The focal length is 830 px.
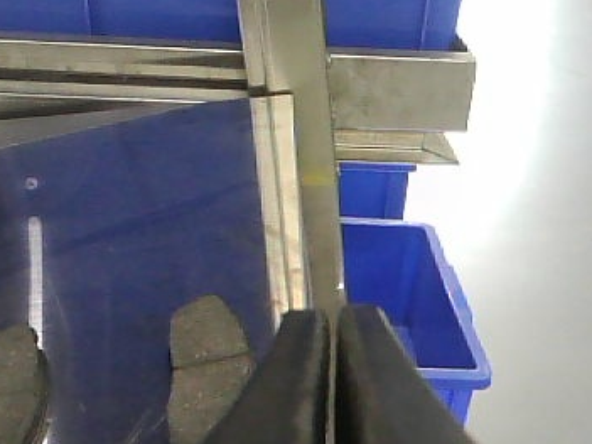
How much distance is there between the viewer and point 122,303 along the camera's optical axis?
0.40 meters

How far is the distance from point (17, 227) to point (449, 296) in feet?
2.83

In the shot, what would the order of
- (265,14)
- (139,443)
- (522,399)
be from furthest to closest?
(522,399) > (265,14) > (139,443)

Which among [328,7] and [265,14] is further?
[328,7]

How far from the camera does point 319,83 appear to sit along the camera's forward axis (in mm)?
624

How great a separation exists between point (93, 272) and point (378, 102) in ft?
1.14

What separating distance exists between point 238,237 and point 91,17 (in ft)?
1.11

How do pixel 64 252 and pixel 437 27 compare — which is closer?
pixel 64 252

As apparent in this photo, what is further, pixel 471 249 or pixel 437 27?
pixel 471 249

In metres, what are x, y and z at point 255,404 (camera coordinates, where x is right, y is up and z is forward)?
(-0.004, -0.020, 0.094)

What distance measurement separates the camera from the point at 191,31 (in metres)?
0.70

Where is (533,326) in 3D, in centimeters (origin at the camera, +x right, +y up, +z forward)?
(51.3, -22.6, 180.1)

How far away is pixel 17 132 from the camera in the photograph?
2.038 ft

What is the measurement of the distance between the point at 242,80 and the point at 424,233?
805mm

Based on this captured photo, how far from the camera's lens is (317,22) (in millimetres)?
605

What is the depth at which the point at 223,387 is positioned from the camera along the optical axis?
12.89 inches

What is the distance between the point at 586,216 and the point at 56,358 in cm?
200.4

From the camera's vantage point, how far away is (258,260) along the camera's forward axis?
0.42 m

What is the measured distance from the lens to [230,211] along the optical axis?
464mm

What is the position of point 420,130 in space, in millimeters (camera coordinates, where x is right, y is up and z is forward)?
(110, 80, 726)

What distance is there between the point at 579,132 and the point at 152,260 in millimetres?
2415

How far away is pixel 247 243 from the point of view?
1.424ft

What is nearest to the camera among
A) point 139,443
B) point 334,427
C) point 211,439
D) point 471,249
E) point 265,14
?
point 211,439
